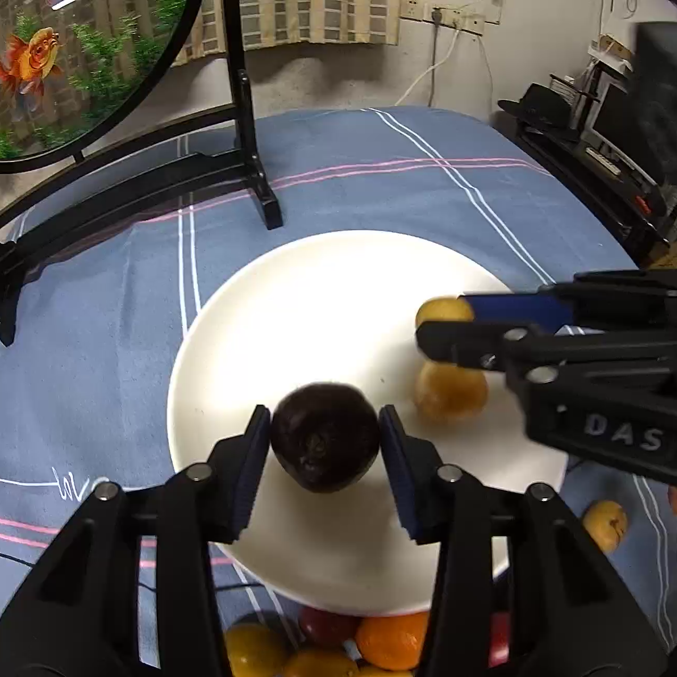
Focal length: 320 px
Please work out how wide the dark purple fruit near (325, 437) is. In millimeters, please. 40 millimetres
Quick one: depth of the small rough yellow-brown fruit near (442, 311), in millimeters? 133 millimetres
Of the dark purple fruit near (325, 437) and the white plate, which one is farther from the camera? The white plate
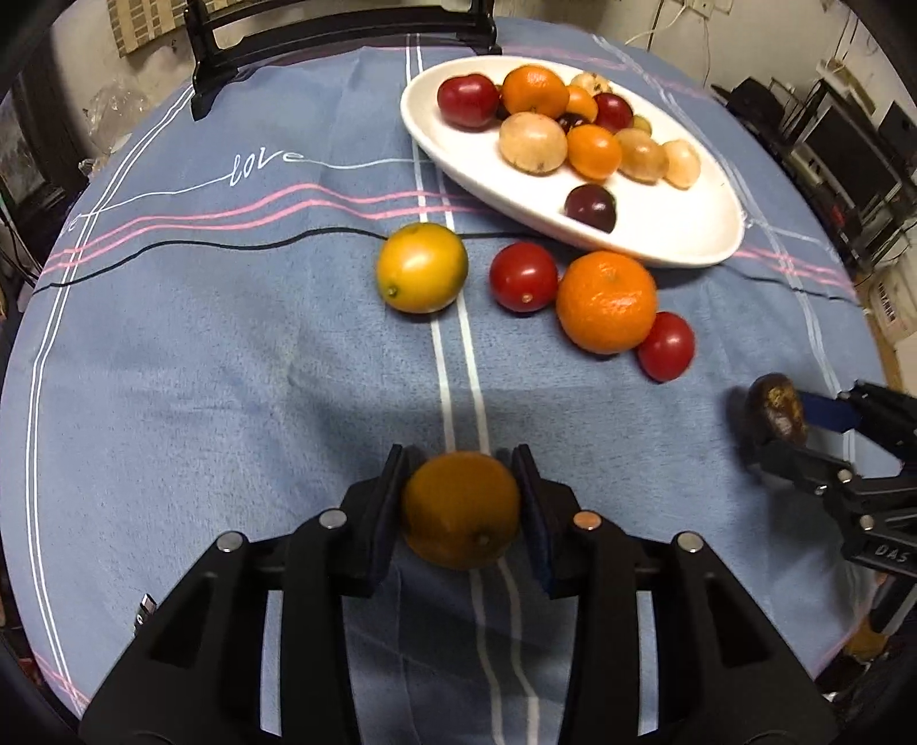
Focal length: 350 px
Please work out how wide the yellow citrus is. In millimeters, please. 36 millimetres
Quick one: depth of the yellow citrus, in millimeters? 127 millimetres
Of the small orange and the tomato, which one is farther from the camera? The tomato
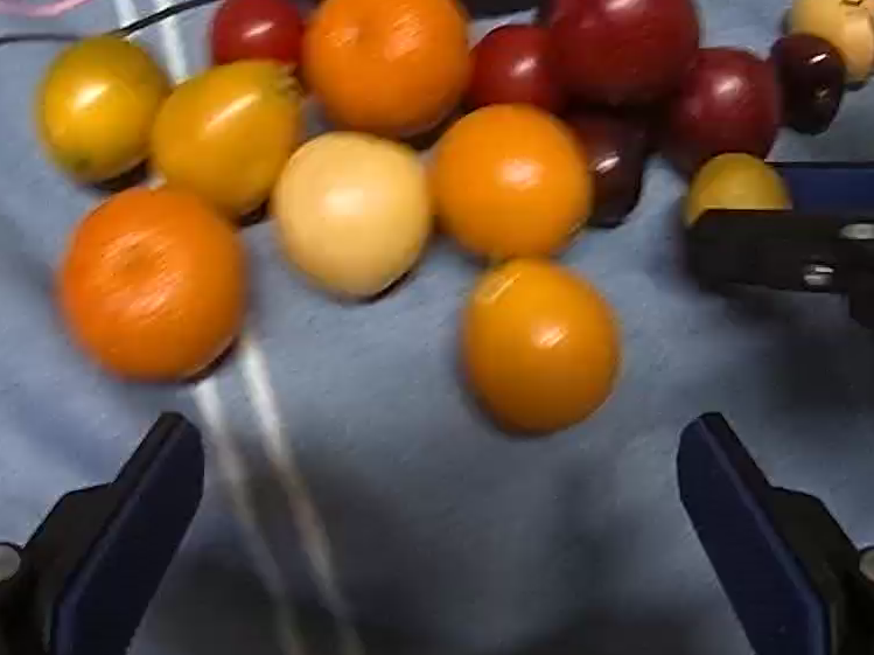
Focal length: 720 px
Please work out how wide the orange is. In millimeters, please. 36 millimetres
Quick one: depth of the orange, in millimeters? 148 millimetres
